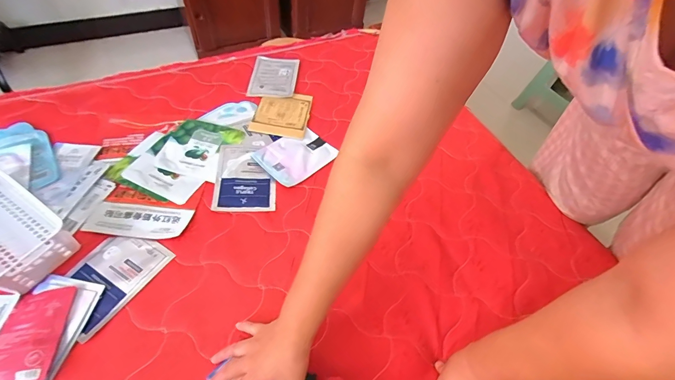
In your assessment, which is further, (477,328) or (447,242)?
(447,242)

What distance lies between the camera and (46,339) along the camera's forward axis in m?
0.464

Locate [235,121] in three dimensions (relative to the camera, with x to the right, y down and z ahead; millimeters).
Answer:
(-232, -155, 756)

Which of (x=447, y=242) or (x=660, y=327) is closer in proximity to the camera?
(x=660, y=327)

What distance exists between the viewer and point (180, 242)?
57.8cm

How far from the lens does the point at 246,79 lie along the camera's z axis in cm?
87.9

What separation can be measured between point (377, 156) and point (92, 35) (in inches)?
69.82

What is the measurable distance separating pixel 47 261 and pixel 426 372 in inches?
24.04

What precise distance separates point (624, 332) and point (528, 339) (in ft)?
0.320

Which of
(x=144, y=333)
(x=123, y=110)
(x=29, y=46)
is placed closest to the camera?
(x=144, y=333)

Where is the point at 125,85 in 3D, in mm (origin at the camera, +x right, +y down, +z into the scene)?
(-508, -249, 799)

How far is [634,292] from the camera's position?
0.256 metres

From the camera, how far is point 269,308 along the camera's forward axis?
1.757ft

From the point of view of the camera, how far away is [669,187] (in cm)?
51.6

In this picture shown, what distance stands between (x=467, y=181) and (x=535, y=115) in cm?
131.5

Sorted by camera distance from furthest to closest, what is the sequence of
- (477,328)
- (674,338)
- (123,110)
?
(123,110) → (477,328) → (674,338)

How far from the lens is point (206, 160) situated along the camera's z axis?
68.6cm

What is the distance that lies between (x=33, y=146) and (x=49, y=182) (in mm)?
101

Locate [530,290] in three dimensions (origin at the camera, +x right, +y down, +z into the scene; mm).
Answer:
(340, 176, 586)

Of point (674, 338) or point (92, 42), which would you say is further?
point (92, 42)

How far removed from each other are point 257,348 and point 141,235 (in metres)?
0.303

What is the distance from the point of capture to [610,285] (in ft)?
0.927

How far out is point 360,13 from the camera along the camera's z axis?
5.308 feet
